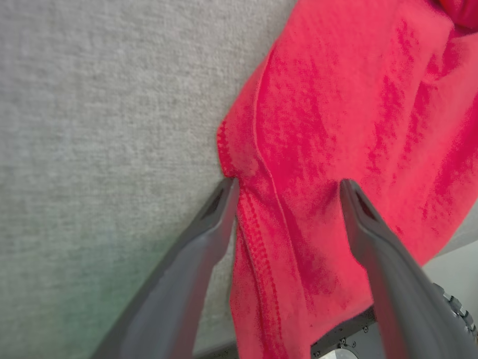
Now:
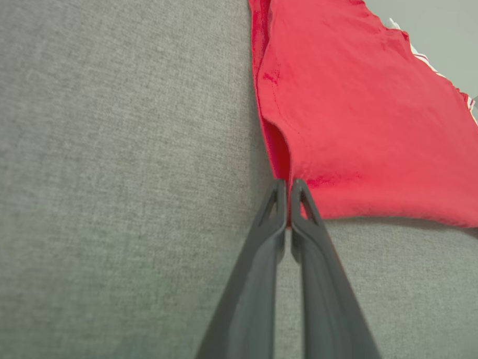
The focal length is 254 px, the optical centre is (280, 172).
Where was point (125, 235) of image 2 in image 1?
[76, 75]
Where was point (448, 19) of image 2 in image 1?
out of view
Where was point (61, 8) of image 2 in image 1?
out of view
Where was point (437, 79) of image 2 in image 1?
out of view
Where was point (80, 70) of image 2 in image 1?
out of view
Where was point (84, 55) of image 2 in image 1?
out of view
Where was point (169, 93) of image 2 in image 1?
out of view
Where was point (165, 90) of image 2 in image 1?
out of view
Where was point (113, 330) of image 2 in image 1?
[90, 188]
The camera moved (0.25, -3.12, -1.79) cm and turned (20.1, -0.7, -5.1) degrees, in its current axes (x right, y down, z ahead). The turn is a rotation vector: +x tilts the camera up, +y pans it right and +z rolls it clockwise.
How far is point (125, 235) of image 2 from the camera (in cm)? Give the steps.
In image 1: (76, 75)
Lens distortion: too large to triangulate
Estimated depth ≈ 9.7 cm
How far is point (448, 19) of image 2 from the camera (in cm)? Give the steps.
In image 1: out of view, so can't triangulate
Estimated depth ≈ 74.3 cm
